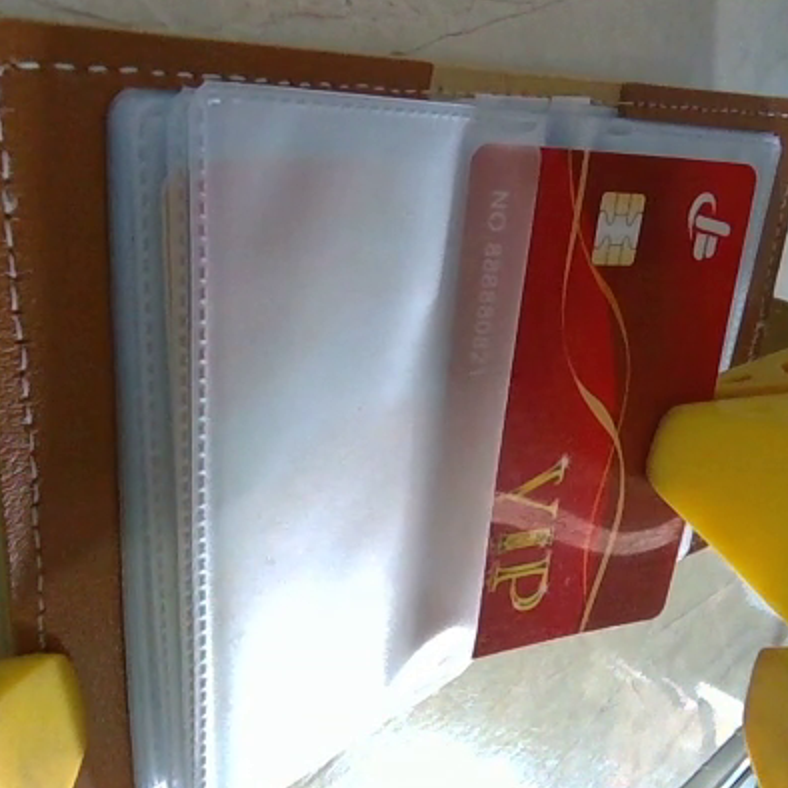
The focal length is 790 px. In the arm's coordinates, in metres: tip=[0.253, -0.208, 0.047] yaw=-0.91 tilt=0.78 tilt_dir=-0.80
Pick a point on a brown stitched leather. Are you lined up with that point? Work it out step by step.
Brown stitched leather: at (35, 85)
Where the gripper would land if lowered straight down: (311, 624)
Gap right in the picture ≈ -0.023 m
Gap up in the picture ≈ 0.067 m
Picture right, in the arm's axes = (cos(yaw), sin(yaw)) = (cos(-0.91), sin(-0.91)) = (0.614, -0.790)
Picture up, in the arm's axes = (-sin(yaw), cos(yaw)) = (0.790, 0.614)
Move = gap right × picture right + gap up × picture up = -0.023 × (0.614, -0.790) + 0.067 × (0.790, 0.614) = (0.039, 0.059) m
Target = tip + move = (0.253, -0.208) + (0.039, 0.059) = (0.292, -0.149) m
Length of the move = √(0.039² + 0.059²) = 0.071 m
Lined up (within 0.02 m)? 0.071 ≥ 0.02, so no
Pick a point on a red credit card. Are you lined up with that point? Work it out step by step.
Red credit card: at (639, 239)
Where the gripper would land if lowered straight down: (311, 624)
Gap right in the picture ≈ 0.059 m
Gap up in the picture ≈ 0.044 m
Picture right, in the arm's axes = (cos(yaw), sin(yaw)) = (cos(-0.91), sin(-0.91)) = (0.614, -0.790)
Picture up, in the arm's axes = (-sin(yaw), cos(yaw)) = (0.790, 0.614)
Move = gap right × picture right + gap up × picture up = 0.059 × (0.614, -0.790) + 0.044 × (0.790, 0.614) = (0.071, -0.020) m
Target = tip + move = (0.253, -0.208) + (0.071, -0.020) = (0.324, -0.228) m
Length of the move = √(0.071² + (-0.020)²) = 0.074 m
Lined up (within 0.02 m)? 0.074 ≥ 0.02, so no
